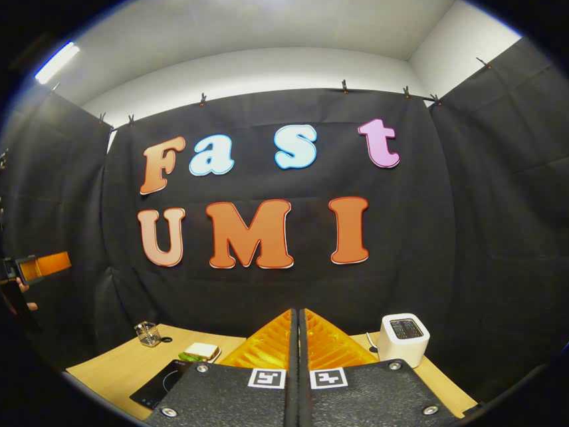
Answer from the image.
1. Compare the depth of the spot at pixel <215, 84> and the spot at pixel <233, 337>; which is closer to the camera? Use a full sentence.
Looking at the spot at pixel <215, 84> and the spot at pixel <233, 337>, what sits nearer the lens is the spot at pixel <233, 337>.
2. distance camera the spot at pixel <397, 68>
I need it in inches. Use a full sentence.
The spot at pixel <397, 68> appears at a camera distance of 44.7 inches.
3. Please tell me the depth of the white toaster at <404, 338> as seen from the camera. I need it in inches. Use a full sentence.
From the lens, the white toaster at <404, 338> is about 15.6 inches away.
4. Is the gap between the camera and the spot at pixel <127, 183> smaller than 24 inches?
No.
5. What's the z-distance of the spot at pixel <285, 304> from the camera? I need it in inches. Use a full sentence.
The distance from the camera to the spot at pixel <285, 304> is 31.5 inches.
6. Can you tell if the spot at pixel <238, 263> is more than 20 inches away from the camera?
Yes.
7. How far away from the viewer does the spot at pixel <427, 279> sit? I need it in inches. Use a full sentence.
The distance between the lens and the spot at pixel <427, 279> is 29.0 inches.
